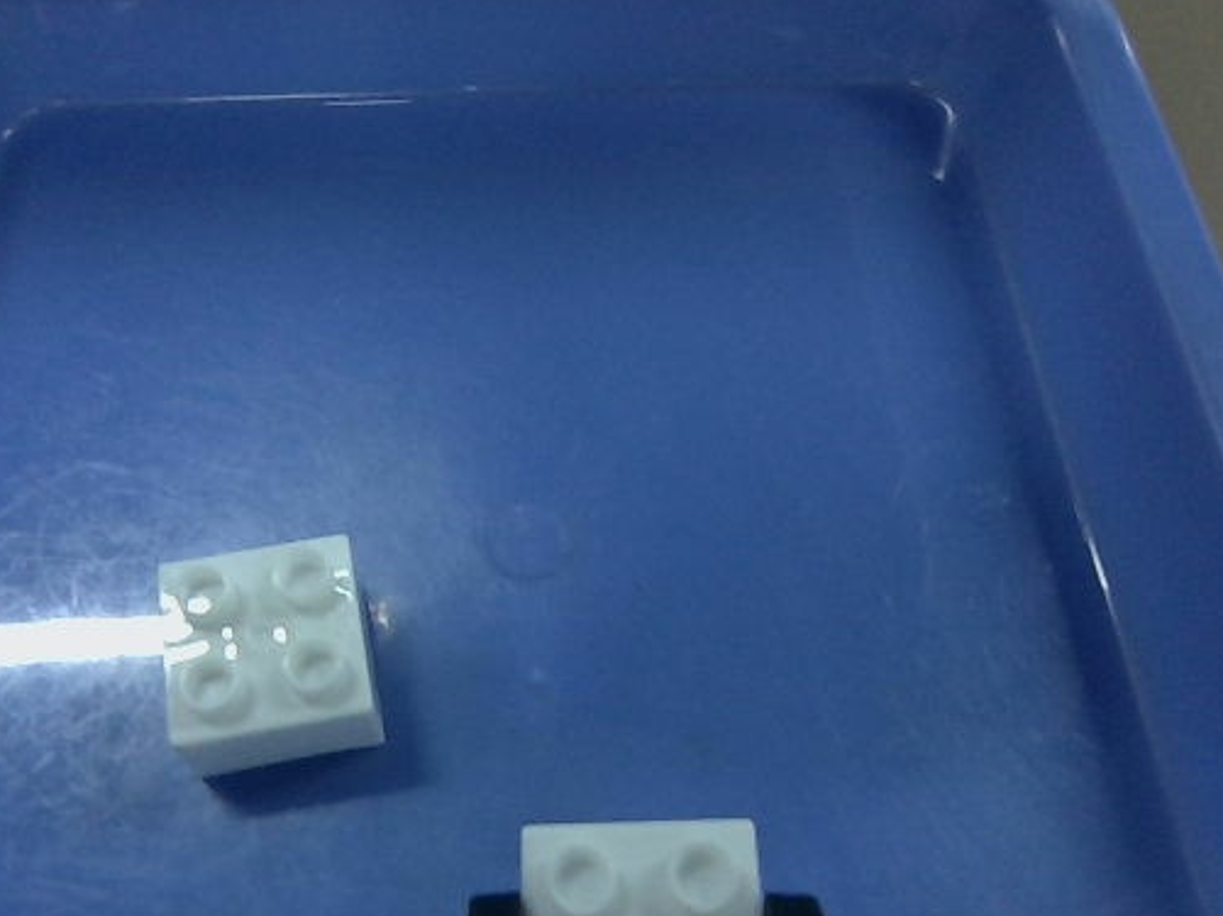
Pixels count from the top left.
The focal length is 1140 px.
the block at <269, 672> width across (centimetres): 3
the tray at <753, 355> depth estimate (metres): 0.24
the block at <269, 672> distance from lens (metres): 0.18
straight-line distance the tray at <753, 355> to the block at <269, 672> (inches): 5
